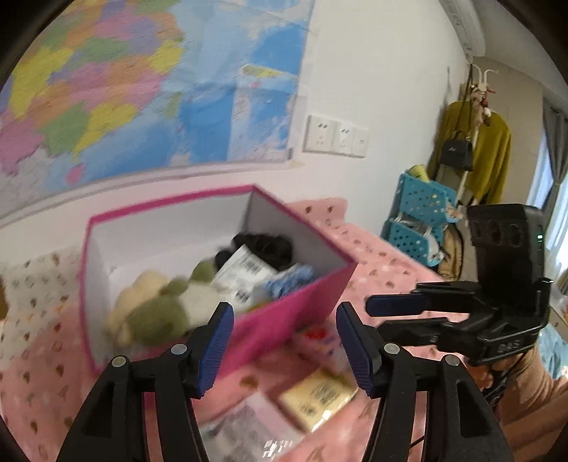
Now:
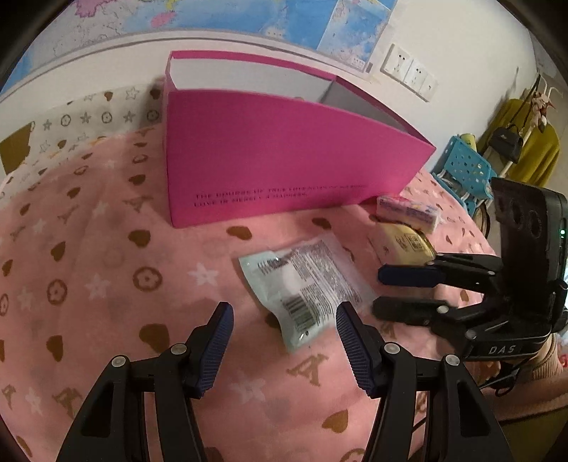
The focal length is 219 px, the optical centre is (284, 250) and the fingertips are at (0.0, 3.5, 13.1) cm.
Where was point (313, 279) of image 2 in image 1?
[240, 442]
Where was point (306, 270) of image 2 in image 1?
[234, 436]
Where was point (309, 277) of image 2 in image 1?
[237, 441]
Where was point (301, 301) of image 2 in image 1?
[232, 459]
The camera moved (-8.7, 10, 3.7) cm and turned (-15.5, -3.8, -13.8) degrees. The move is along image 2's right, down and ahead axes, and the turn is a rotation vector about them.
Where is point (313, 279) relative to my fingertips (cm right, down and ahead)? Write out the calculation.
Match in image 1: (240, 442)
Lens distortion: too large to triangulate
Estimated depth ~ 15.0 cm
Right of the camera = (x - centre x) * depth / focal length = (313 - 284) * 15.0 / 219 = 2.0 cm
Down from the camera = (y - centre y) * depth / focal length = (279 - 250) * 15.0 / 219 = 2.0 cm
Offset = (right, down, depth) - fingertips = (2.0, 2.0, 15.0) - (0.0, 3.5, 13.1) = (2.0, -1.5, 1.9) cm
Between the fingers? no
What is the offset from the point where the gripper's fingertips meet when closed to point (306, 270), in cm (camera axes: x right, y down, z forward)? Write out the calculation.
Match in image 1: (234, 436)
Lens distortion: too large to triangulate
Estimated depth ~ 15.3 cm
Right of the camera = (x - centre x) * depth / focal length = (306 - 284) * 15.3 / 219 = 1.5 cm
Down from the camera = (y - centre y) * depth / focal length = (270 - 250) * 15.3 / 219 = 1.4 cm
Offset = (right, down, depth) - fingertips = (1.5, 1.4, 15.3) - (0.0, 3.5, 13.1) = (1.5, -2.1, 2.2) cm
Between the fingers? no
